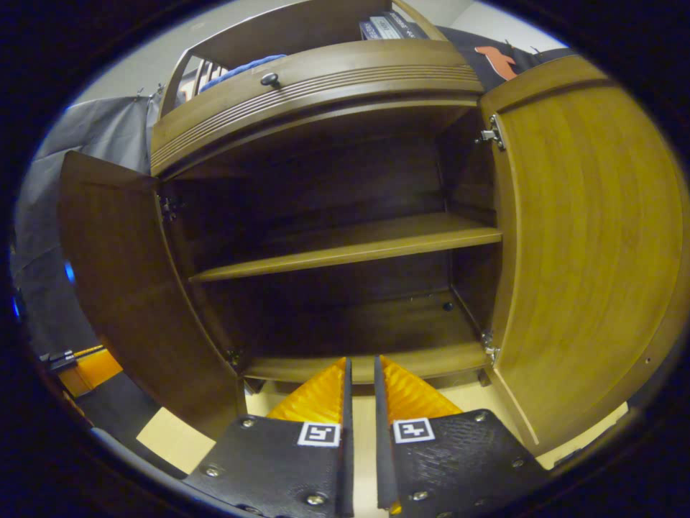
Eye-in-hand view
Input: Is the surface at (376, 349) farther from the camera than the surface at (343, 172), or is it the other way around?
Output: surface at (343, 172)
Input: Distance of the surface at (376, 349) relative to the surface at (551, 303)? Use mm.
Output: 385
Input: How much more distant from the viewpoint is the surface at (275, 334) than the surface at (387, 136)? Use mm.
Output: 152
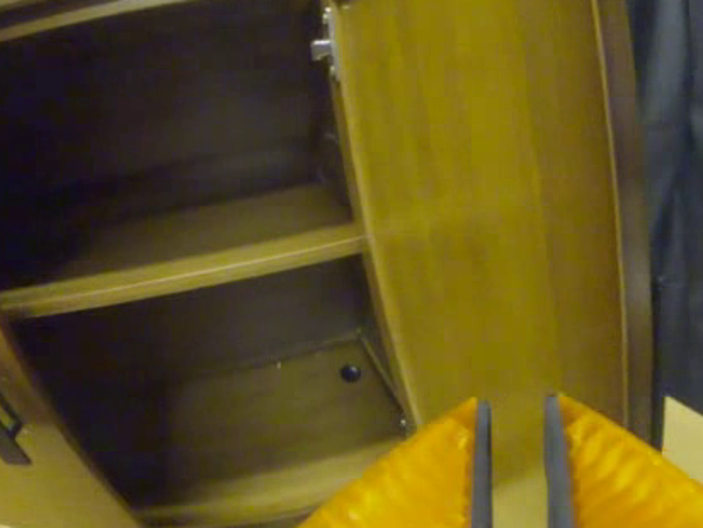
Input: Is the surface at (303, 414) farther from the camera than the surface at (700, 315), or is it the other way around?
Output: surface at (700, 315)
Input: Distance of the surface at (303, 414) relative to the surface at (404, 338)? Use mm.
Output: 345
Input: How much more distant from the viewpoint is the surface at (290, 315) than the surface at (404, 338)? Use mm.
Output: 427
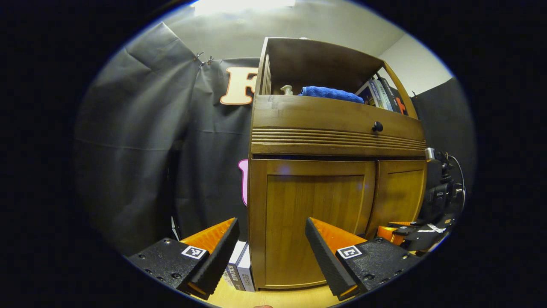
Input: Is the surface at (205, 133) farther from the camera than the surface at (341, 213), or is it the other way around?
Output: surface at (205, 133)
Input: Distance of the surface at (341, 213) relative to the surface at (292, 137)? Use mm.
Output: 216
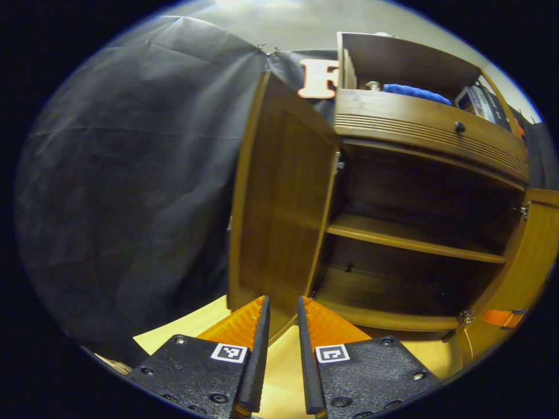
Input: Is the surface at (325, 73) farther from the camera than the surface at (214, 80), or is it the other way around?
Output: surface at (325, 73)
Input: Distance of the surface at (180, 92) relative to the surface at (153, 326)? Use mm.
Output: 983
